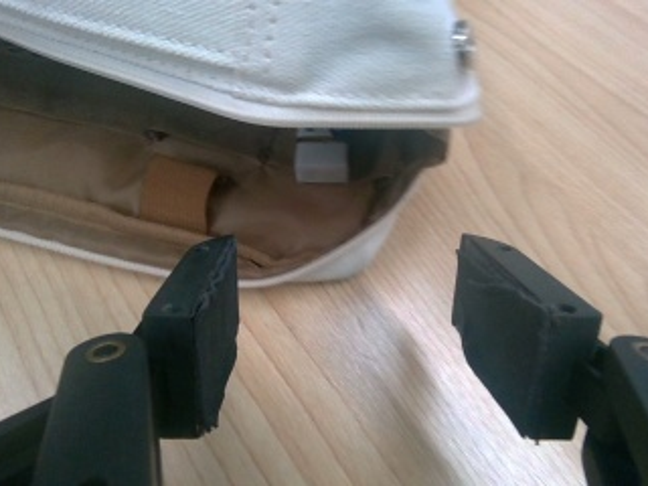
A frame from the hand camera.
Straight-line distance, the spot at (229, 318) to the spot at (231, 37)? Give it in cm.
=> 5.9 cm.
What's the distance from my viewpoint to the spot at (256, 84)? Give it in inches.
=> 3.8 in.
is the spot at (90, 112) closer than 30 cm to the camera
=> Yes.
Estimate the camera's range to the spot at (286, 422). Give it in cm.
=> 12.9 cm.
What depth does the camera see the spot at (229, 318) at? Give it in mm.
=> 88 mm.
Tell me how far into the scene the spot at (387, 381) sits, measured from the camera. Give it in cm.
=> 13.4 cm.
